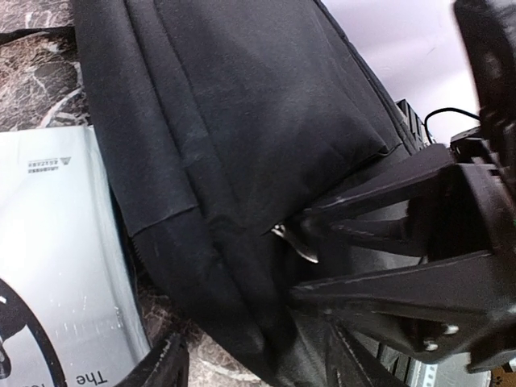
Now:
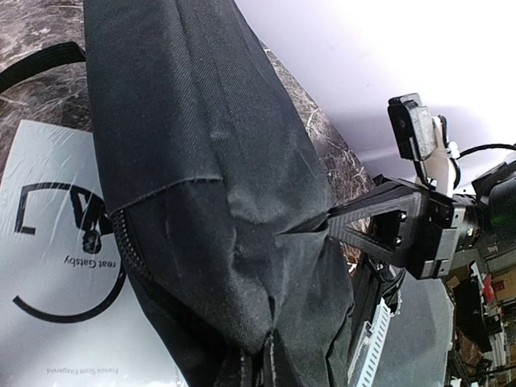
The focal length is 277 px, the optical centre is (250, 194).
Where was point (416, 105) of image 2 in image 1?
moved
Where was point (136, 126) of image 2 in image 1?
moved
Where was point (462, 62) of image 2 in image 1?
out of view
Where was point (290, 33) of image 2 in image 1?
out of view
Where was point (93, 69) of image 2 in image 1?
moved
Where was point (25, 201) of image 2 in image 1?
out of view
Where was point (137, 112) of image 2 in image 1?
moved
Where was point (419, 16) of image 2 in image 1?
out of view
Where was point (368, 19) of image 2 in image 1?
out of view
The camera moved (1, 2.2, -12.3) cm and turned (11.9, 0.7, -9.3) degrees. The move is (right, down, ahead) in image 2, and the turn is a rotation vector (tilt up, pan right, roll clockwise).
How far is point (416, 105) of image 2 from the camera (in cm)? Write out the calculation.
Match in image 1: it moved, so can't triangulate
Depth by eye: about 17.5 cm
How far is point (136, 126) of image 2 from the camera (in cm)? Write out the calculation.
Match in image 1: it moved, so can't triangulate
Depth by eye: about 9.0 cm
